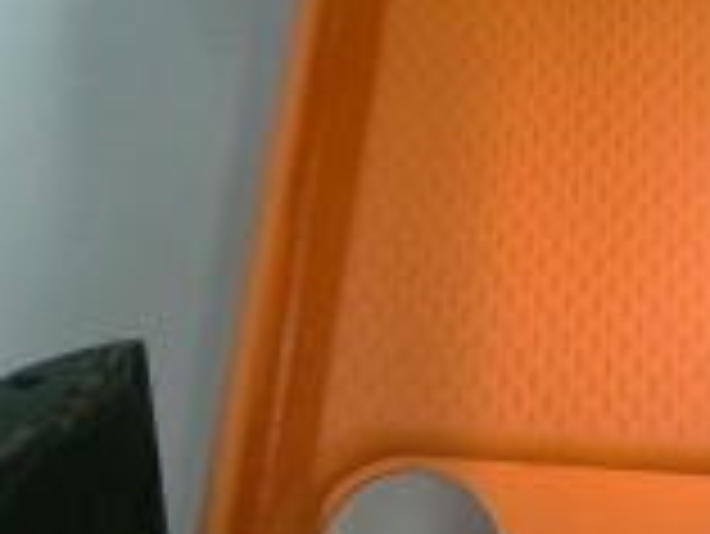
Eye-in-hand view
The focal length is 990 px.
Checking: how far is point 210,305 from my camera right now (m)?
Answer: Point 210,305 appears at a camera distance of 0.175 meters.
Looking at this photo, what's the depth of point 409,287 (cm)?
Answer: Point 409,287 has a depth from the camera of 10.1 centimeters.
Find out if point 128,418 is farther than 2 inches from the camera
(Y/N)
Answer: Y
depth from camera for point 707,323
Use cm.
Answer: The camera is separated from point 707,323 by 9.3 centimeters.
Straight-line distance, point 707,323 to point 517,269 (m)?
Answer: The estimated distance from point 517,269 to point 707,323 is 0.020 meters.
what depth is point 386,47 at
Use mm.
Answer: The estimated depth of point 386,47 from the camera is 112 millimeters.
